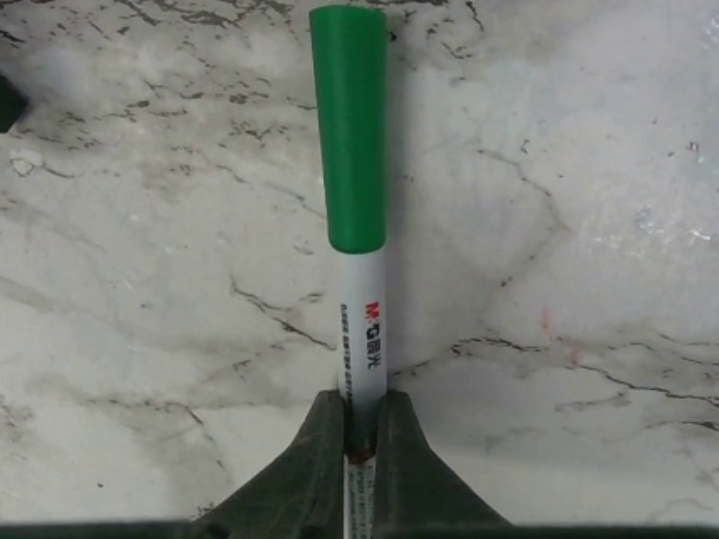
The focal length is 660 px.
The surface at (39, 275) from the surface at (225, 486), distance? 70 mm.
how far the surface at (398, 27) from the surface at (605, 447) 100 mm.
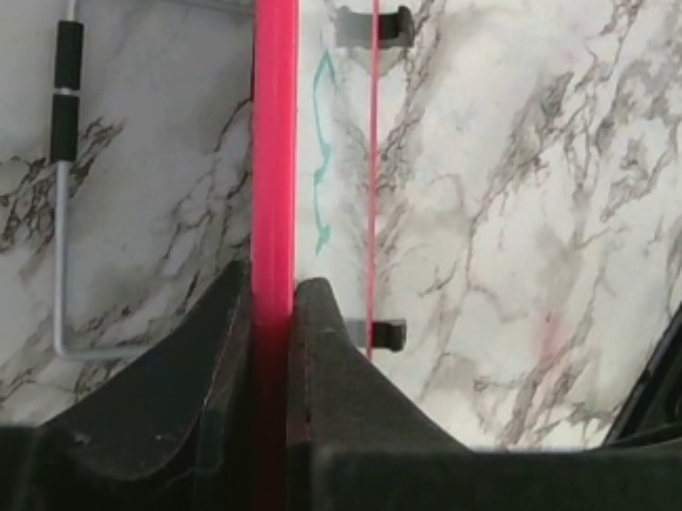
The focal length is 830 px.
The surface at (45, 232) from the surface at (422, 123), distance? 211 mm.
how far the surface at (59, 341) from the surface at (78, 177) 66 mm.
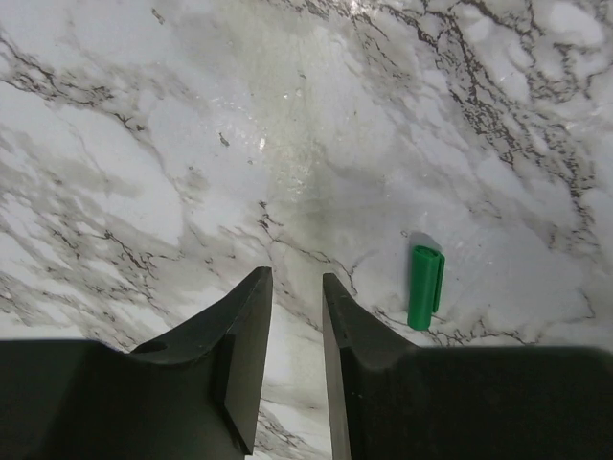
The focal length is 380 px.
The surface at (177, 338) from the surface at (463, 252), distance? 131 mm.
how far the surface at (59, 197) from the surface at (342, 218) 151 mm.
